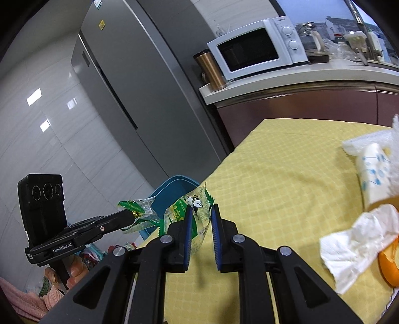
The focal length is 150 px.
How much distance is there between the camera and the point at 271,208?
0.594 feet

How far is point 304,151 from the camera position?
8.68 inches

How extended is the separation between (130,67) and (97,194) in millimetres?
1017

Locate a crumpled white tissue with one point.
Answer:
[356,244]

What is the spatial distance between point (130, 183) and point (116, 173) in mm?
168

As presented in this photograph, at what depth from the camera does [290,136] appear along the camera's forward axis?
0.269 m

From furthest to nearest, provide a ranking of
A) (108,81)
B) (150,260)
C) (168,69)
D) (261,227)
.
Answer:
(108,81), (168,69), (261,227), (150,260)

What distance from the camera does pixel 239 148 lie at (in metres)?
0.322

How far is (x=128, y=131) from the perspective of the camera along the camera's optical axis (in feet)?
3.213

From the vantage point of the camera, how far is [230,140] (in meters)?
0.787

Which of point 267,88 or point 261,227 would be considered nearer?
point 261,227

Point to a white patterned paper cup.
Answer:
(374, 172)

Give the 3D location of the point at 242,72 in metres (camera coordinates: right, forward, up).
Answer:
(0.212, 0.623, 0.501)

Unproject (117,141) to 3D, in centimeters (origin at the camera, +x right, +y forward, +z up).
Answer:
(-72.2, 118.6, 27.5)

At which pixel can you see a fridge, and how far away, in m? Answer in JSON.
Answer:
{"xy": [140, 82], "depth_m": 0.615}

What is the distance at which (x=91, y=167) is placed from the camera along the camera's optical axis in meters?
1.033

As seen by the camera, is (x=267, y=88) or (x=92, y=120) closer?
(x=267, y=88)

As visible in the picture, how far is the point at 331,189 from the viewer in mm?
145

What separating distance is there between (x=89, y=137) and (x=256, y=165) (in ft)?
4.279

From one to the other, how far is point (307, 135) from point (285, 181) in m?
0.130
